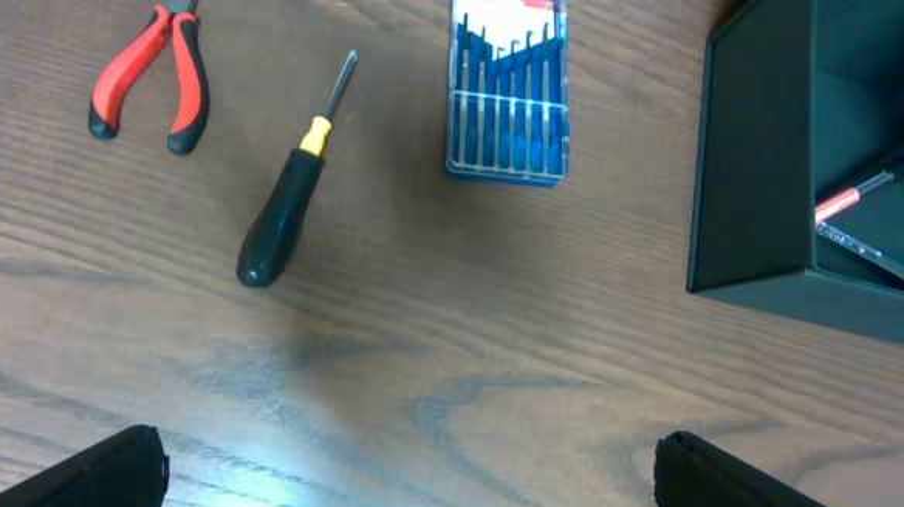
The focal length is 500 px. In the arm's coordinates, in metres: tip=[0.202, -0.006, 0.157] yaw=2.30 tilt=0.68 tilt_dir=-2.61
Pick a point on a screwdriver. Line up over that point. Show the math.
Screwdriver: pixel (276, 229)
Where the gripper would land: (358, 410)
Error right in the picture ≈ -0.045 m
Error up in the picture ≈ 0.090 m
Picture right, in the arm's axes = (cos(yaw), sin(yaw)) = (cos(2.30), sin(2.30)) = (-0.666, 0.746)
Picture up, in the arm's axes = (-sin(yaw), cos(yaw)) = (-0.746, -0.666)
Move = error right × picture right + error up × picture up = -0.045 × (-0.666, 0.746) + 0.090 × (-0.746, -0.666) = (-0.037, -0.094) m
New position = tip + move = (0.202, -0.006) + (-0.037, -0.094) = (0.165, -0.100) m
Distance to move = √((-0.037)² + (-0.094)²) = 0.101 m
Lined up already (within 0.02 m)? 0.101 ≥ 0.02, so no
